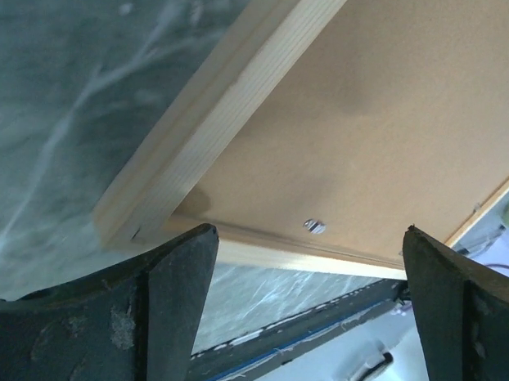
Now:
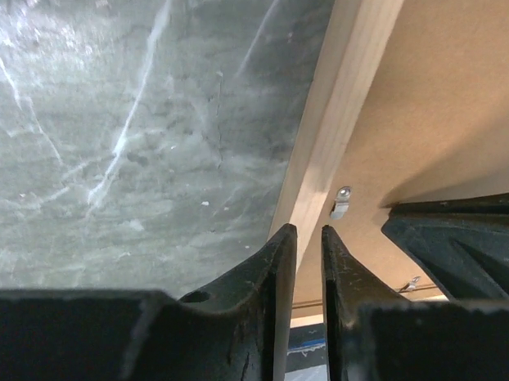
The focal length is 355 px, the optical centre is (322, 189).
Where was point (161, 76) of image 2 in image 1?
[56, 178]
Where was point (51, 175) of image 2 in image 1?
out of view
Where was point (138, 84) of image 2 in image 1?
[28, 188]
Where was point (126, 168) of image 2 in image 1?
[3, 269]
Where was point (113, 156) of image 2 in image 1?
out of view
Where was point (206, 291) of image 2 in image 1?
on the gripper
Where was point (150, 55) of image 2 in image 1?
[44, 160]
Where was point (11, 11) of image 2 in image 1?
out of view
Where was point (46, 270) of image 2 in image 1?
out of view
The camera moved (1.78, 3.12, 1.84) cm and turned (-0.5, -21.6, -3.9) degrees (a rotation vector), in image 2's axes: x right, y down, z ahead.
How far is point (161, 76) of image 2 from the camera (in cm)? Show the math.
Same point in image 1: (56, 178)
Lens distortion: small
With the camera's turn undone = (56, 178) rotated by (0.5, 21.6, 3.9) degrees = (226, 166)
Shift in y = 166 - 76 = 90 px
Pixels from centre = 166 - 189 = -23 px
Depth = (focal length · move down - pixels from centre · move ahead) / shift = (355 · 3.12 - (-23) · 1.84) / 90 = (1107.6 - (-42.32)) / 90 = 1149.92 / 90 = 12.8 cm
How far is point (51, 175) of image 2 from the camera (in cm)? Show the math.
Same point in image 1: out of view, so can't triangulate
Depth by eye ≈ 13.9 cm
